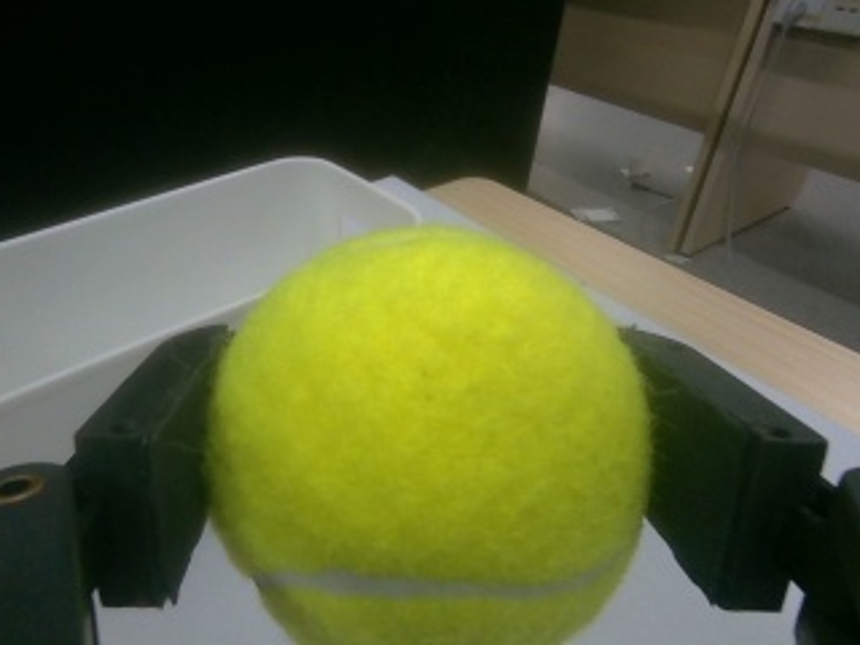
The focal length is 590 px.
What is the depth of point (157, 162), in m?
1.099
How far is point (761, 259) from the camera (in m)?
1.643
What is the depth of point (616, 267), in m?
0.428
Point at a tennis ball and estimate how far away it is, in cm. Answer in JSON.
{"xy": [431, 442], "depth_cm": 6.0}
